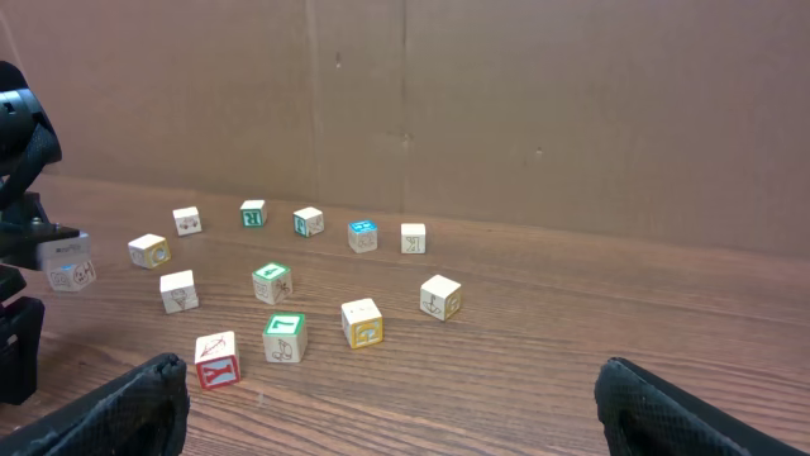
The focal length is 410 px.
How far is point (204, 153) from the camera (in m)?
0.723
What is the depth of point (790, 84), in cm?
45.4
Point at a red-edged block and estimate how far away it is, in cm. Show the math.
Location: (218, 374)
Opposite edges: (212, 334), (222, 385)
Apparent span = √((222 − 212)² + (385 − 334)²) = 52 px
Physical span ≈ 4.1 cm
Depth = focal length × physical span / apparent span = 410 × 4.1 / 52 = 32.3 cm
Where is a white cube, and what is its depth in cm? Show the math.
Location: (439, 297)
Opposite edges: (422, 287), (459, 306)
Apparent span = √((459 − 422)² + (306 − 287)²) = 42 px
Physical span ≈ 4.2 cm
Depth = focal length × physical span / apparent span = 410 × 4.2 / 42 = 41.0 cm
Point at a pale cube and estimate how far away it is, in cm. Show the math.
Location: (285, 331)
Opposite edges: (285, 313), (285, 361)
Apparent span = 361 − 313 = 48 px
Physical span ≈ 4.1 cm
Depth = focal length × physical span / apparent span = 410 × 4.1 / 48 = 35.0 cm
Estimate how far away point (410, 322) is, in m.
0.403
